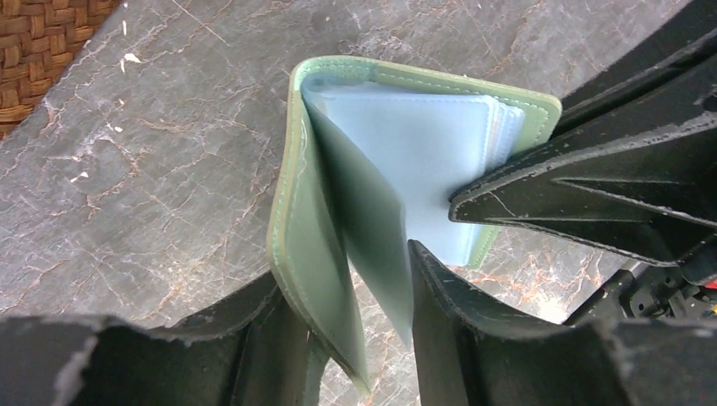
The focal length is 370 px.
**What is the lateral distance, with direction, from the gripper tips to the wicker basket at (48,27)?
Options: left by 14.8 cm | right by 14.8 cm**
left by 14.8 cm

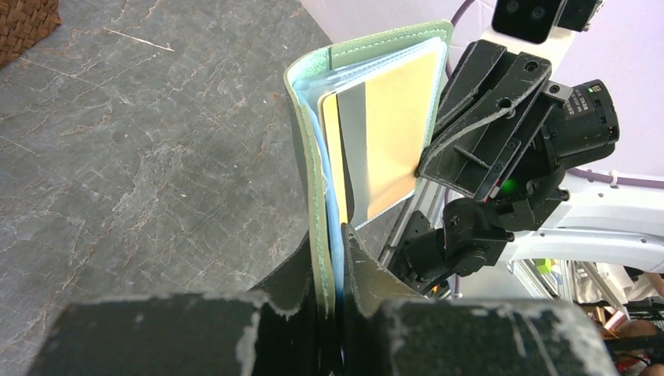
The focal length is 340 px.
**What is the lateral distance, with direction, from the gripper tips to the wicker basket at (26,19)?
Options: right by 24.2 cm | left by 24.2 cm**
left by 24.2 cm

